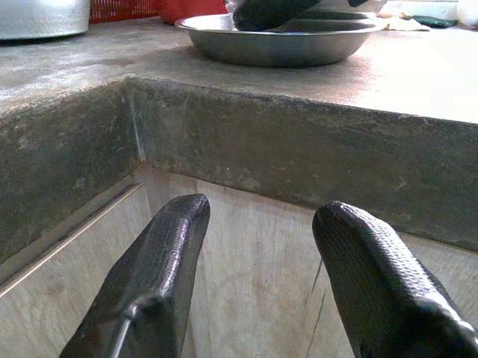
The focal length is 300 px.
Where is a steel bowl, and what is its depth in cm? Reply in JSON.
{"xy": [302, 42], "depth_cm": 22.6}
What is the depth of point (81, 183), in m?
0.21
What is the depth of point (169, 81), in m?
0.21
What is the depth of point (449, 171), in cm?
16.4
